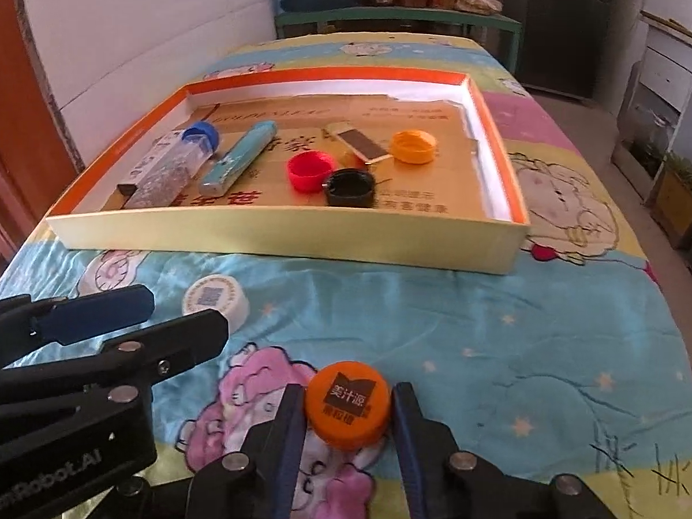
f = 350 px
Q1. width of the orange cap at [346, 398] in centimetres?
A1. 2.8

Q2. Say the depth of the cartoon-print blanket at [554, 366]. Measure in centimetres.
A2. 13.4

